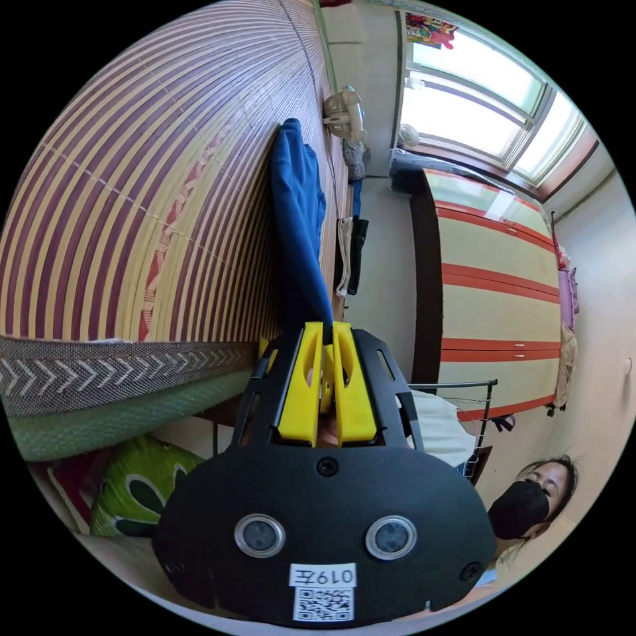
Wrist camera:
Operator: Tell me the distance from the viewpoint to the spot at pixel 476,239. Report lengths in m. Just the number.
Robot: 1.261
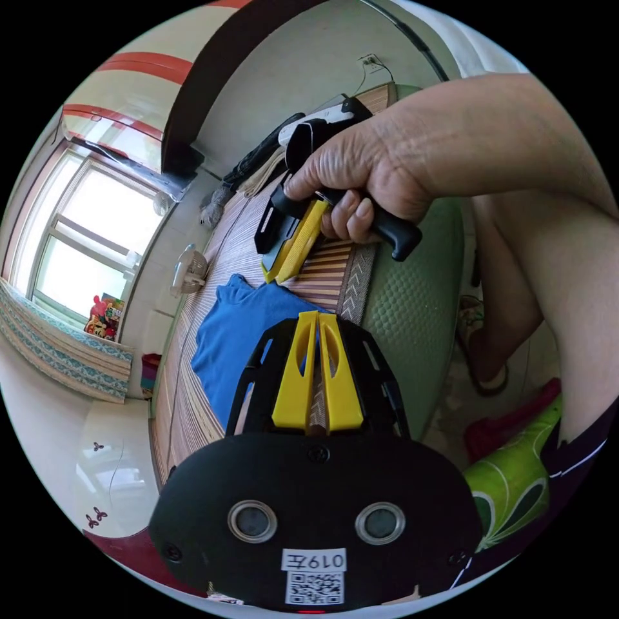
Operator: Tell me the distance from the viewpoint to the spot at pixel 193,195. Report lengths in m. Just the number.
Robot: 1.830
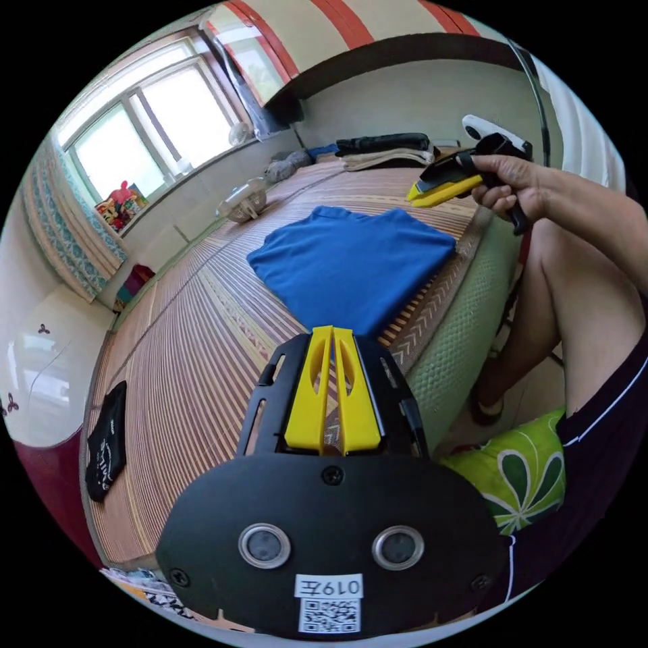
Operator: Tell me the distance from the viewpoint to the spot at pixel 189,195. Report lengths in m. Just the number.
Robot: 1.520
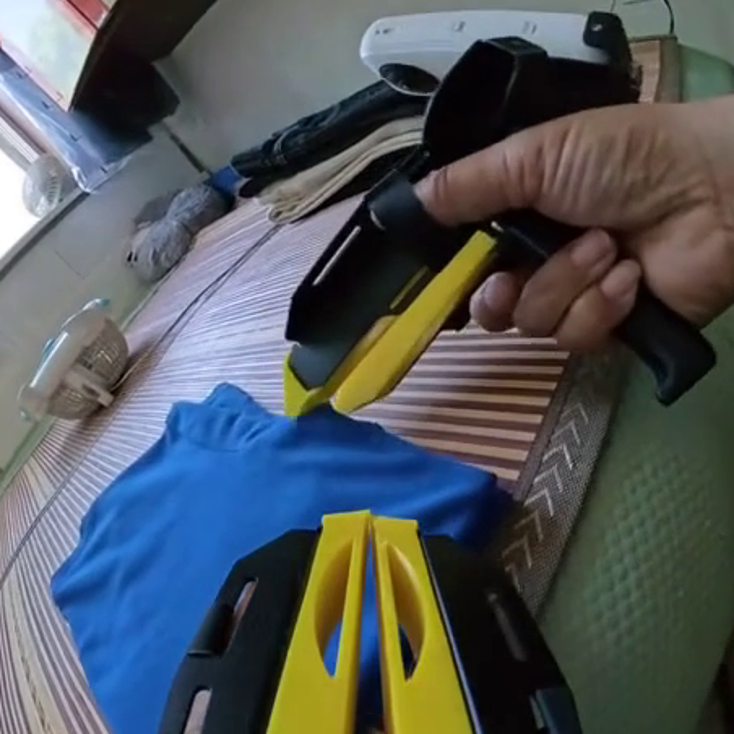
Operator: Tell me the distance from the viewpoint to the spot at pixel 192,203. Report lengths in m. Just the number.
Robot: 2.255
